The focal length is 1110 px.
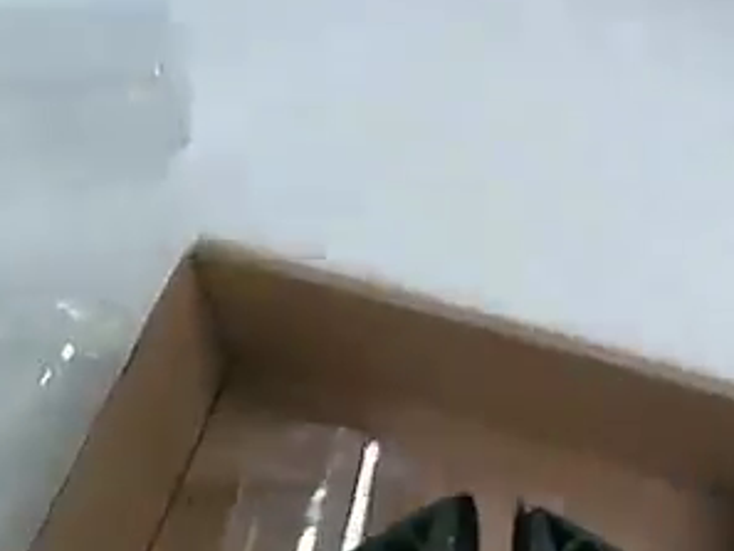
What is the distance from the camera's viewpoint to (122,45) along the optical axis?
370 millimetres

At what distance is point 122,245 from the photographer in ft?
1.079

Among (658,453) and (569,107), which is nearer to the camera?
(658,453)

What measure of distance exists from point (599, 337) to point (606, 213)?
1.69 inches

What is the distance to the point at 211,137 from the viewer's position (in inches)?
13.74

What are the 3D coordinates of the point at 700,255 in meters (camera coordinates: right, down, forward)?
(0.097, -0.006, 0.319)

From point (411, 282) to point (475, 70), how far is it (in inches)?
3.24

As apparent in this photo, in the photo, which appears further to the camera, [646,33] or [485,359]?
[646,33]

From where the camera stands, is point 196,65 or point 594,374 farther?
point 196,65

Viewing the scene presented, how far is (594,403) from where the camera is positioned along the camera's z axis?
261 millimetres

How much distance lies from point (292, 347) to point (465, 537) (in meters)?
0.164

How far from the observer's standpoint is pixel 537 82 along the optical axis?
0.357m

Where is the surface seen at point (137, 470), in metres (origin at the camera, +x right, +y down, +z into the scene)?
(-0.053, 0.046, 0.269)

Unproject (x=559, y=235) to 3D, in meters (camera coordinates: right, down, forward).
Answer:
(0.056, -0.012, 0.325)

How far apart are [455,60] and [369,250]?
78 mm

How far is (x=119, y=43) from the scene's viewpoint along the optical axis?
371mm

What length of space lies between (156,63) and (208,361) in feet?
0.380

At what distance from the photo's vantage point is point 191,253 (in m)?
0.269

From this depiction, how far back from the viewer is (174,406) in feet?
0.915

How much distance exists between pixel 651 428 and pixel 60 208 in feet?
0.589

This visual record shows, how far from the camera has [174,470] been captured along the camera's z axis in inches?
11.23
